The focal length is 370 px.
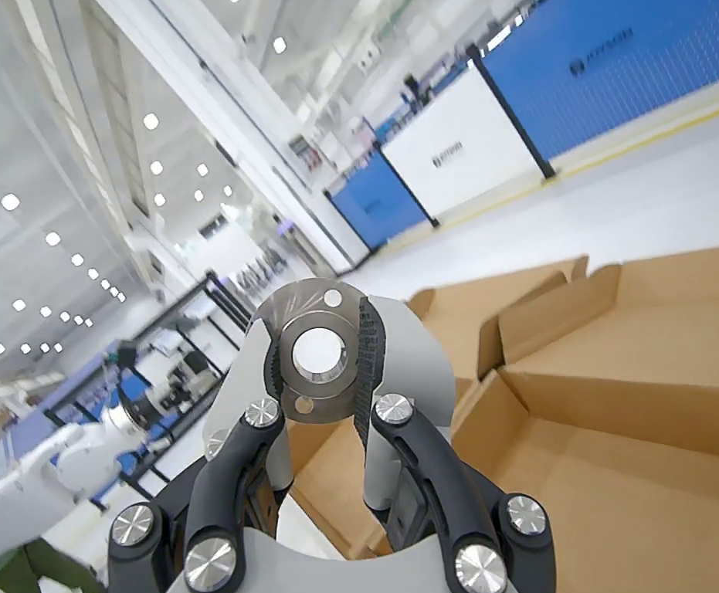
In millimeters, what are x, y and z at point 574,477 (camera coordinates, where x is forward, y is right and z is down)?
(294, 181, 153)

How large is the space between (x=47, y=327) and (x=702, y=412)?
692.4cm

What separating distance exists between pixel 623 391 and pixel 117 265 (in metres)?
6.745

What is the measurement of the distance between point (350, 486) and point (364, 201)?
4.179m

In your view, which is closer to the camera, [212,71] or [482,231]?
[482,231]

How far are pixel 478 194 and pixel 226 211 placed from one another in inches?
143.25

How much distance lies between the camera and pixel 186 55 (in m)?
3.296

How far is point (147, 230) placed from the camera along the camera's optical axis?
547.1 cm

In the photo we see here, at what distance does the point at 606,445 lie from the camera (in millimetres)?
296

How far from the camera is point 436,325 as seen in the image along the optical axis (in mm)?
620

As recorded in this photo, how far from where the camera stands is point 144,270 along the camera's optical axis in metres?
5.424

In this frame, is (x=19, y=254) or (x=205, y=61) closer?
(x=205, y=61)

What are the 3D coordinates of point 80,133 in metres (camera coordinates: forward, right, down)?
(4.145, -3.060, -1.781)

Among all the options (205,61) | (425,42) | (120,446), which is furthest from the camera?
(425,42)

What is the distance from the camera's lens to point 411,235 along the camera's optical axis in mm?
4429

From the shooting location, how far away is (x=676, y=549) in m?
0.209

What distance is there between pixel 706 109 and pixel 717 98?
8.8cm

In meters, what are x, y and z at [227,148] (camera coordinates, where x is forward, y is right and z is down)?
(3.764, -1.300, -1.450)

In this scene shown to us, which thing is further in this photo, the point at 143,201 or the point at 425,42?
the point at 143,201

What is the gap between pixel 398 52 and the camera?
14.621 feet

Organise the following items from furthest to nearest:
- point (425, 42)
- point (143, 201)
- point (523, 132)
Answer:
1. point (143, 201)
2. point (425, 42)
3. point (523, 132)

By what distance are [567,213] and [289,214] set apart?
2.628 meters

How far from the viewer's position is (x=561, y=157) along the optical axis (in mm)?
2999
